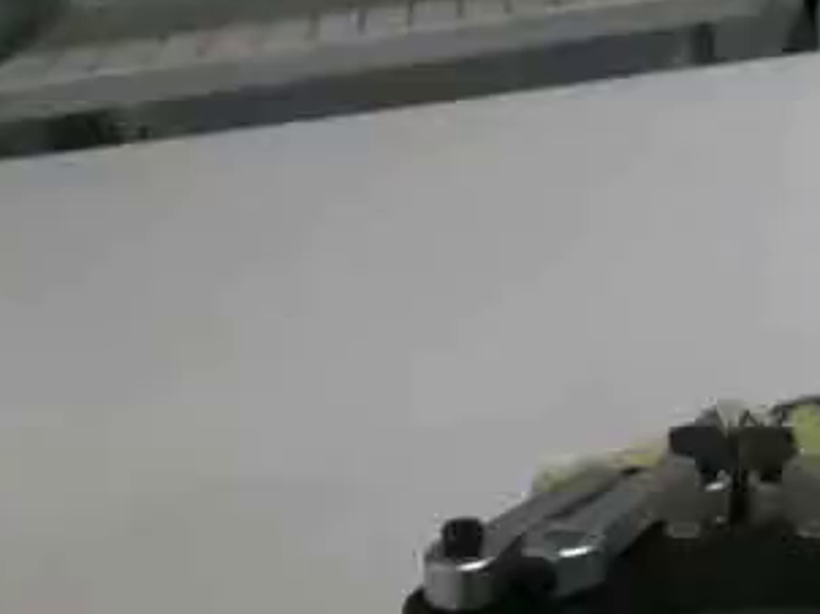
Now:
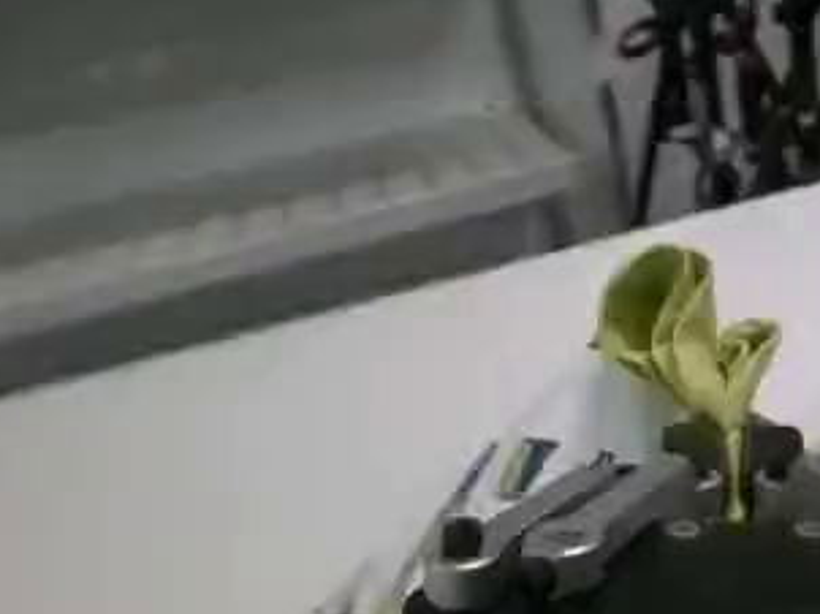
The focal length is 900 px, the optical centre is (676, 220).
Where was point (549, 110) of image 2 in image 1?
out of view
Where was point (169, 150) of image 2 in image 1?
out of view
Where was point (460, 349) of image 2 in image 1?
[703, 133]
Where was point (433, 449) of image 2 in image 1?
[702, 217]
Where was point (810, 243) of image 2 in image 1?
out of view
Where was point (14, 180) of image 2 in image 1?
out of view
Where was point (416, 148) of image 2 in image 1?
out of view
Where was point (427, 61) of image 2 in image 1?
out of view
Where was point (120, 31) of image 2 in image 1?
out of view
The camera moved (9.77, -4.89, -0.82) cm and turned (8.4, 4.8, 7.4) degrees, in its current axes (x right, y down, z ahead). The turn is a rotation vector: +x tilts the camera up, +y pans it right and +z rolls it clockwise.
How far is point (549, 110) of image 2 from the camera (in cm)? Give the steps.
Match in image 1: out of view, so can't triangulate
Estimated depth ≈ 124.5 cm
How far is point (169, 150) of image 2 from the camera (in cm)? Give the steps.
Match in image 1: out of view, so can't triangulate
Estimated depth ≈ 127.7 cm
